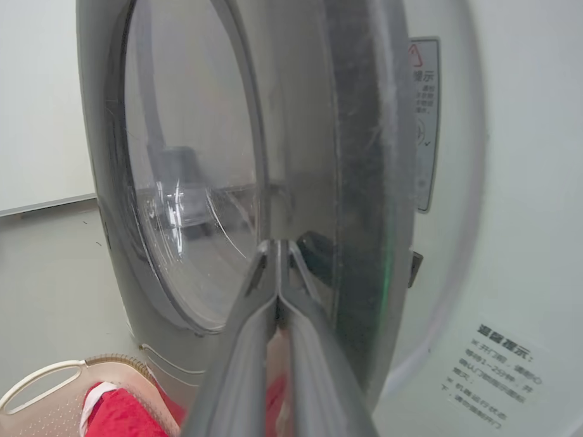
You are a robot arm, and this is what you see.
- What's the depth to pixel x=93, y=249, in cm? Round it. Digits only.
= 96
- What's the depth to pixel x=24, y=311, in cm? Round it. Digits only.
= 66
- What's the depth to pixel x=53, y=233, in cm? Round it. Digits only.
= 102
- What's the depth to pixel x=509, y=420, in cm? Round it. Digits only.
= 13
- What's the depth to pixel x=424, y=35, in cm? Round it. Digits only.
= 14
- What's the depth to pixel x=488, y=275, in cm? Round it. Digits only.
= 13
